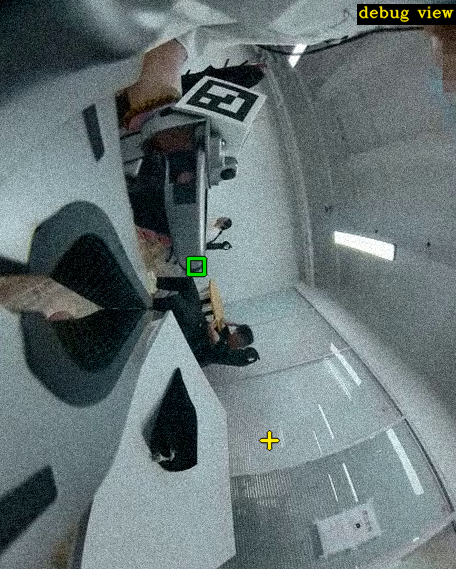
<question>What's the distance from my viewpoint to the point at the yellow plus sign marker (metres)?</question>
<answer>1.14</answer>
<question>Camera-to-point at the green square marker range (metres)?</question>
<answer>0.15</answer>
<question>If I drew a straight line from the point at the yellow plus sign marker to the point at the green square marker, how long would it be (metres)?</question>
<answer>1.79</answer>
